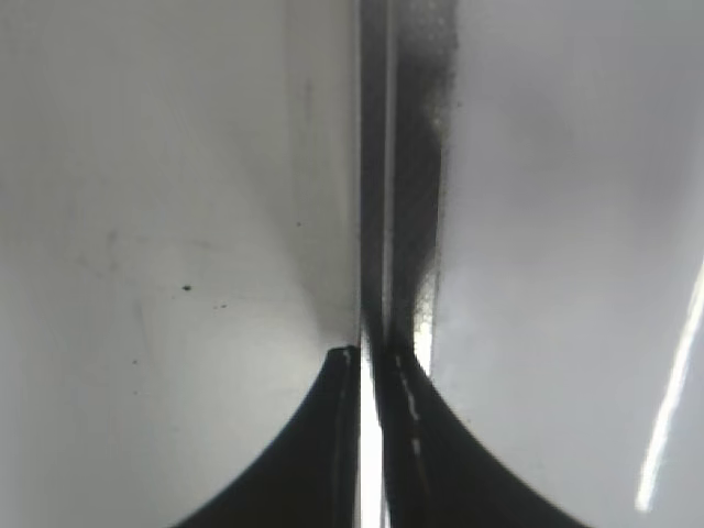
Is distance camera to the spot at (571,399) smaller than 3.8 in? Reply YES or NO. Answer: NO
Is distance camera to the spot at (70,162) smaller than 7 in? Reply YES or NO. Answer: YES
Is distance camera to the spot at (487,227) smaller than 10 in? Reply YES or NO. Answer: YES
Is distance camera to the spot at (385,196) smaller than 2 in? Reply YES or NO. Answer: NO
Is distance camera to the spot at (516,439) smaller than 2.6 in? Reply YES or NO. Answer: NO
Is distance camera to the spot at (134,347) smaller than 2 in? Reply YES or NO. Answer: NO
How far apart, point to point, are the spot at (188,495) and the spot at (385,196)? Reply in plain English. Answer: Somewhere around 3.8 in.
